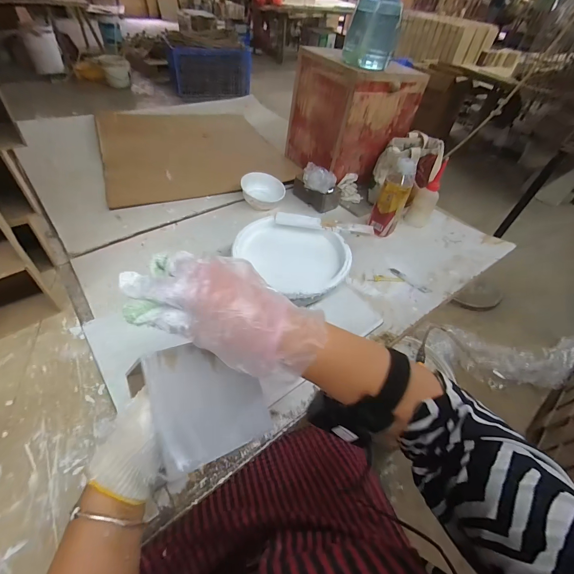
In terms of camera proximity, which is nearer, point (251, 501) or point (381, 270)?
point (251, 501)

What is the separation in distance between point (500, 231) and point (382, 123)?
92.5 cm

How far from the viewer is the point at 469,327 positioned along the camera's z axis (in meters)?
1.566

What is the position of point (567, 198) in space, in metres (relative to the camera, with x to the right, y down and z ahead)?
(1.968, -0.623, 2.126)

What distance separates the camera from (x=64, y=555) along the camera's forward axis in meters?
0.240

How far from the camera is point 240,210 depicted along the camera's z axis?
762 mm

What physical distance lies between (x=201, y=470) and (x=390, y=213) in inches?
25.74

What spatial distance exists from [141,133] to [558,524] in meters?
1.244

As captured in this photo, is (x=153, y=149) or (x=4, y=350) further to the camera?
(x=153, y=149)

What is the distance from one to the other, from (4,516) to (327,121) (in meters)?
0.930

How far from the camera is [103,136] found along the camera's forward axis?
95.3 cm

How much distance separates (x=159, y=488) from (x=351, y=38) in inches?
37.22

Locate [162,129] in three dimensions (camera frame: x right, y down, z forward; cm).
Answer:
(-43.9, -55.6, 106.8)

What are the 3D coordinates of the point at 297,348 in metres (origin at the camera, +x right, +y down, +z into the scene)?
(0.008, 0.050, 0.244)

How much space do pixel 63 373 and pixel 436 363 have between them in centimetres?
98.0

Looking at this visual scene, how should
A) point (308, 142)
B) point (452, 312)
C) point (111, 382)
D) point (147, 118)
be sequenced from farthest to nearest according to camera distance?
point (452, 312), point (147, 118), point (308, 142), point (111, 382)

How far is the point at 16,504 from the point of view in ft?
1.149

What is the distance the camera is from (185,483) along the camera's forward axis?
38.3cm

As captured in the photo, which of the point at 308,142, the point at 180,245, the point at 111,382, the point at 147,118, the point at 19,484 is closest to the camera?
the point at 19,484

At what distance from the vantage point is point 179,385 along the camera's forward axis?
0.941 ft

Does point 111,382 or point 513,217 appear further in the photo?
point 513,217

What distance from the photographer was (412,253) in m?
0.724

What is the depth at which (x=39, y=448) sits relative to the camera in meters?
0.386
